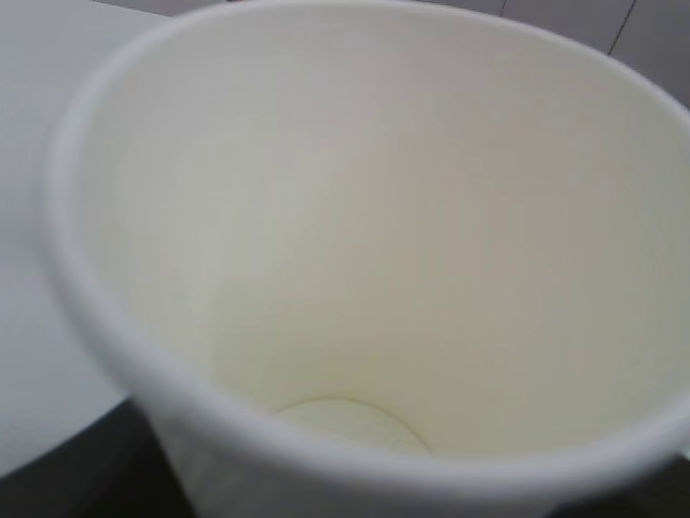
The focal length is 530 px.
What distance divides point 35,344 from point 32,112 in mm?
194

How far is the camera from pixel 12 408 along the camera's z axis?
200 millimetres

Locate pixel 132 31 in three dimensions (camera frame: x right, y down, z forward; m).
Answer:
(-0.187, -0.184, 0.469)

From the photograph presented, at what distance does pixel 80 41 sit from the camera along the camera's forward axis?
0.439 m

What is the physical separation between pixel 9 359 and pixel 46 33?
1.092ft

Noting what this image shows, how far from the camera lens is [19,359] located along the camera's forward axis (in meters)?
0.215

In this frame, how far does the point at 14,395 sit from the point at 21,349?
0.022 metres

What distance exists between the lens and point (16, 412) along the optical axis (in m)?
0.199

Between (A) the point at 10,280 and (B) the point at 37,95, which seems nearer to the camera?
(A) the point at 10,280

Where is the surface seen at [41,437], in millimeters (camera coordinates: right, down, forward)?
(-109, 71, 193)

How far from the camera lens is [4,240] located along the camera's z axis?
26.2 cm

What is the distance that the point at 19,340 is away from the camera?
0.222m

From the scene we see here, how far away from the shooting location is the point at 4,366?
0.695 ft

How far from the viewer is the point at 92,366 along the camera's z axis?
8.60 inches

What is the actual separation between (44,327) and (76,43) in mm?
299
